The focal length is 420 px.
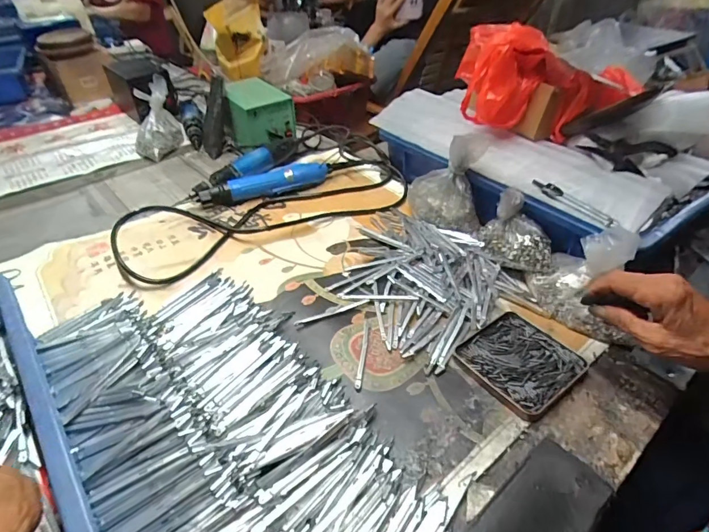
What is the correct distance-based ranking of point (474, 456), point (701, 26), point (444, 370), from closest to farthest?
point (474, 456), point (444, 370), point (701, 26)

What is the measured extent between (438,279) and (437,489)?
234mm

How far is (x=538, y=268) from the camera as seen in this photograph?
1.607 feet

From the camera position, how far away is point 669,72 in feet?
2.601

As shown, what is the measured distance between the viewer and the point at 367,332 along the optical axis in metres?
0.459

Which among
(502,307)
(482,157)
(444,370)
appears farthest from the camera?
(482,157)

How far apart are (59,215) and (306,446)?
598mm

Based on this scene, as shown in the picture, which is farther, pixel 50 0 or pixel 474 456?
pixel 50 0

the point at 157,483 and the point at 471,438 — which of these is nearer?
the point at 157,483

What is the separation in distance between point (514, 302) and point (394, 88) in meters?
1.171

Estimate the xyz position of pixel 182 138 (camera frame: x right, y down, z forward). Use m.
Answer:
(-0.369, -0.273, 0.909)

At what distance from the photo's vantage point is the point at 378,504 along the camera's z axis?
30.9 centimetres

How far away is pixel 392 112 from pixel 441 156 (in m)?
0.149

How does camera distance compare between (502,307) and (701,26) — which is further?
(701,26)

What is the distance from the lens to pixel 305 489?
313mm

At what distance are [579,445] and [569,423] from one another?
21 mm

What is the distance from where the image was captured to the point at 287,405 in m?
0.362

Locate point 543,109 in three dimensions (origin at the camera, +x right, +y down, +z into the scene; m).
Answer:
(0.253, -0.209, 0.568)

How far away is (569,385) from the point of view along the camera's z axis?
1.302 feet

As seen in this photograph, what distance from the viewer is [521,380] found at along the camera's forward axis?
0.405 metres

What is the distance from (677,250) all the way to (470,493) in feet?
1.497

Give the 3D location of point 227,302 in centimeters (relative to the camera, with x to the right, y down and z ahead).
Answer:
(-14.6, 4.2, 49.0)

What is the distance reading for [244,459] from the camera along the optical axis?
0.323 meters
